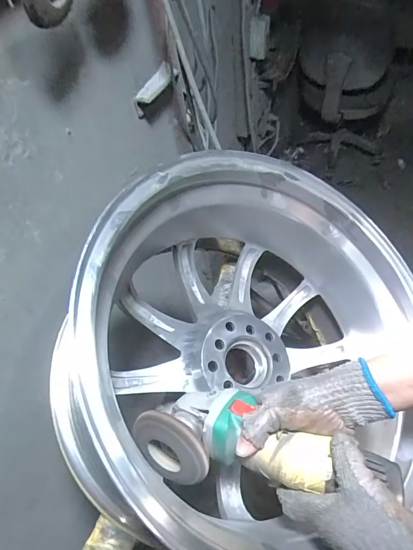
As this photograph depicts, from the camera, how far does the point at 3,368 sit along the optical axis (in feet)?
1.788

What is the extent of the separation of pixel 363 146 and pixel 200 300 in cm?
167.3

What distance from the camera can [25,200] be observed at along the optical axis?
528 mm

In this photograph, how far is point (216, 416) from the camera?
0.397 metres

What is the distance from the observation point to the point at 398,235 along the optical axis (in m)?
1.736

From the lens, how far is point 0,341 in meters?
0.526

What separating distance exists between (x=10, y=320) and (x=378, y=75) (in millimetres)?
1668

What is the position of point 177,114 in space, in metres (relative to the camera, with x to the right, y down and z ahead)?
(-0.052, -0.315, 0.789)

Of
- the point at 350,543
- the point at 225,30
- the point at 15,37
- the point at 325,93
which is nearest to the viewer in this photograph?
the point at 350,543

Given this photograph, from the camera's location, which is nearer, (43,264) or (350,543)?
(350,543)

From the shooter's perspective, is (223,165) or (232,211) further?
(232,211)

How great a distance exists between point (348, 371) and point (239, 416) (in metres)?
0.128

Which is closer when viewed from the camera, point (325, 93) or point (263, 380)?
point (263, 380)

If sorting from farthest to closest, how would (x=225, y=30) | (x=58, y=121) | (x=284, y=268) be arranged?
(x=225, y=30)
(x=284, y=268)
(x=58, y=121)

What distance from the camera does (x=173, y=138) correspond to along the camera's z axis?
797mm

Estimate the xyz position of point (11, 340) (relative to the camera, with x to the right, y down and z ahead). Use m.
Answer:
(-0.269, 0.097, 0.546)

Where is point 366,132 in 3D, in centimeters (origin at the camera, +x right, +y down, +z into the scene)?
(81.0, -70.3, 185.7)

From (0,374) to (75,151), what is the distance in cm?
33.9

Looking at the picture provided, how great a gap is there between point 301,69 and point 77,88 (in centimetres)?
126.7

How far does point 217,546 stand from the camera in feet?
0.952

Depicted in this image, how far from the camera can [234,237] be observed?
23.40 inches

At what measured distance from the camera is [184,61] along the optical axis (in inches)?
24.28

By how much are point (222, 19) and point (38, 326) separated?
0.922 metres
